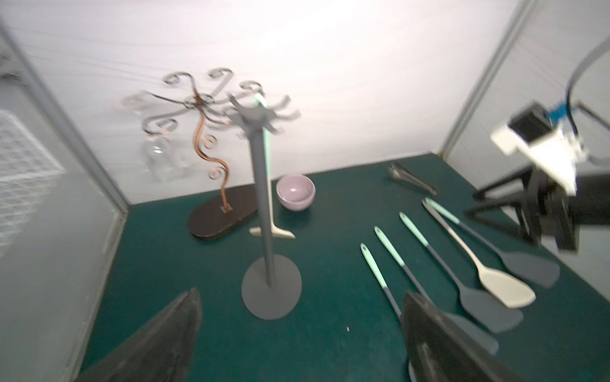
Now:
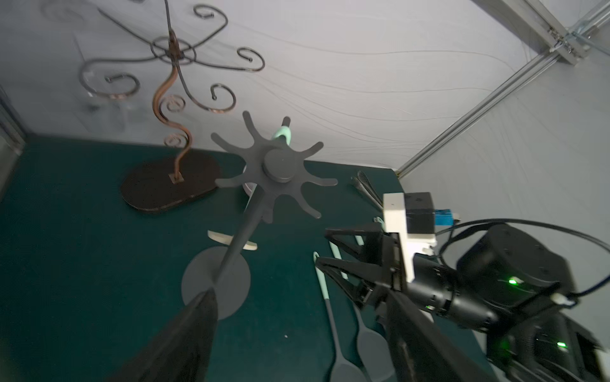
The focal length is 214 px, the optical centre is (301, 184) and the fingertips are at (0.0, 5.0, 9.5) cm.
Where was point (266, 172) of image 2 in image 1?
[245, 119]
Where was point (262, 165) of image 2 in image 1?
[242, 116]
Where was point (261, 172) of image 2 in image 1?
[242, 122]
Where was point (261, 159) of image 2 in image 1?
[240, 113]
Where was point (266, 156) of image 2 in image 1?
[243, 111]
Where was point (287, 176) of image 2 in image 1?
[258, 114]
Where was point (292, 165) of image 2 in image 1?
[262, 109]
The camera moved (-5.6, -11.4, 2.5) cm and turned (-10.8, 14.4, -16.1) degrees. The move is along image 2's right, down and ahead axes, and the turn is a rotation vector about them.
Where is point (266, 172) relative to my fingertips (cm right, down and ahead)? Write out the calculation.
In image 1: (245, 119)
Lens distortion: small
Without the rotation = (245, 119) rotated by (10.8, -14.4, 16.1) degrees = (206, 38)
Parallax in y = 38 − 172 = -134 px
Pixels from centre = 38 − 184 = -146 px
Depth = (focal length × move down − pixels from centre × move ahead) ÷ parallax = (214 × (-11.4) − (-146) × 2.5) ÷ (-134) = (-2439.6 − (-365)) ÷ (-134) = -2074.6 ÷ (-134) = 15.5 cm
Right of the camera = (x − centre x) × depth ÷ focal length = (266 − 301) × 15.5 ÷ 214 = -2.5 cm
Down from the camera = (y − centre y) × depth ÷ focal length = (172 − 184) × 15.5 ÷ 214 = -0.9 cm
Offset = (right, down, depth) − fingertips = (-2.5, -0.9, 15.5) − (0.0, 5.0, 9.5) = (-2.5, -5.9, 6.0) cm
Would the fingertips close on that exact spot? no
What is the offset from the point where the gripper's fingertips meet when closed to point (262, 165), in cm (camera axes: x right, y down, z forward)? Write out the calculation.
In image 1: (242, 116)
Lens distortion: small
Without the rotation = (242, 116) rotated by (10.8, -14.4, 16.1) degrees = (203, 33)
Parallax in y = 33 − 165 = -132 px
Pixels from centre = 33 − 184 = -151 px
Depth = (focal length × move down − pixels from centre × move ahead) ÷ parallax = (214 × (-11.4) − (-151) × 2.5) ÷ (-132) = (-2439.6 − (-377.5)) ÷ (-132) = -2062.1 ÷ (-132) = 15.6 cm
Right of the camera = (x − centre x) × depth ÷ focal length = (262 − 301) × 15.6 ÷ 214 = -2.8 cm
Down from the camera = (y − centre y) × depth ÷ focal length = (165 − 184) × 15.6 ÷ 214 = -1.4 cm
Offset = (right, down, depth) − fingertips = (-2.8, -1.4, 15.6) − (0.0, 5.0, 9.5) = (-2.8, -6.4, 6.1) cm
Would the fingertips close on that exact spot? no
